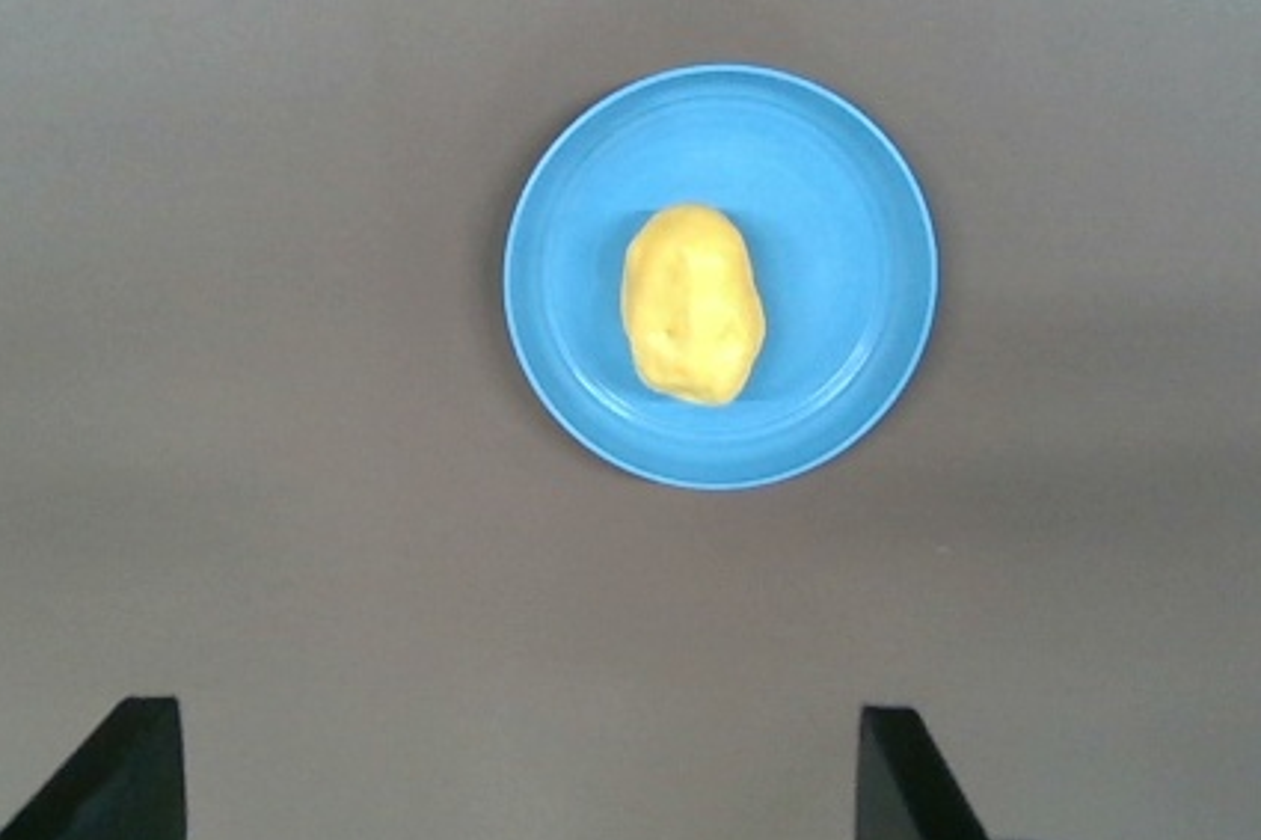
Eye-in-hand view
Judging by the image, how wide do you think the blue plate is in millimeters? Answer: 197
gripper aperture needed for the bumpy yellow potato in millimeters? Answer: 60
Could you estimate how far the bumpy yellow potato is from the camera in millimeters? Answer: 497
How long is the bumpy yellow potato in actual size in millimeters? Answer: 90
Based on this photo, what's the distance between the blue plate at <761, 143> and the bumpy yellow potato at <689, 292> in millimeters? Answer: 82
